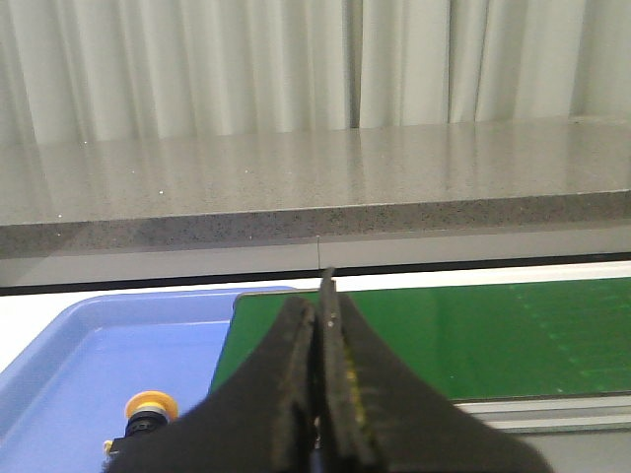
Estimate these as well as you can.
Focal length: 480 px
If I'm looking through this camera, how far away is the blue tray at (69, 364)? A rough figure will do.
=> 47 cm
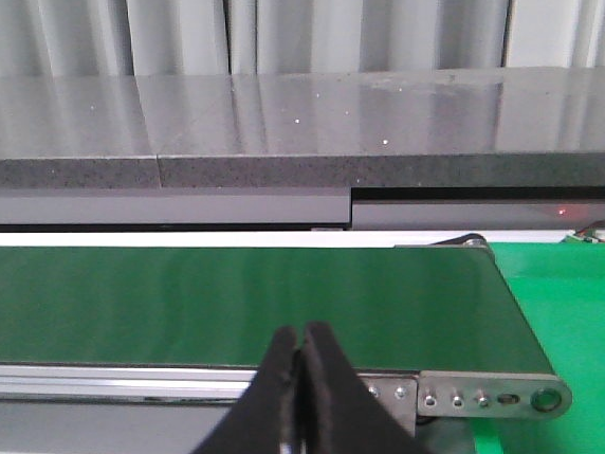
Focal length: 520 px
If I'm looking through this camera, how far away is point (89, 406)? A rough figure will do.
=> 38 cm
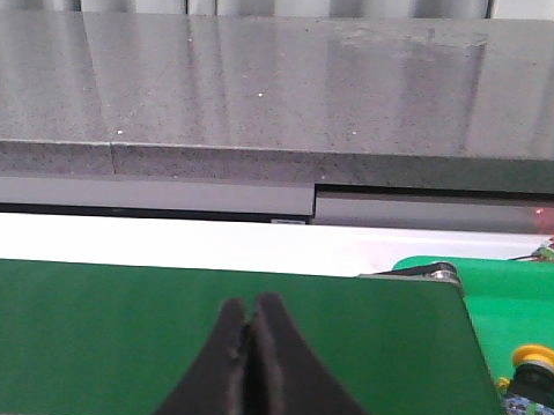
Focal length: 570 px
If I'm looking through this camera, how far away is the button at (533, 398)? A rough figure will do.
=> 41 cm
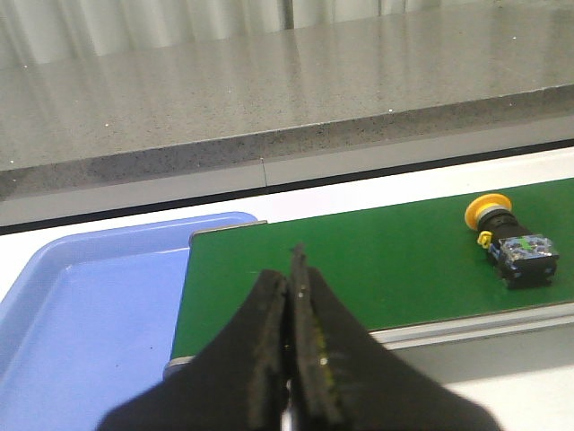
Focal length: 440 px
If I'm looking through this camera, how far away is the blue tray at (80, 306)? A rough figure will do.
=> 47 cm
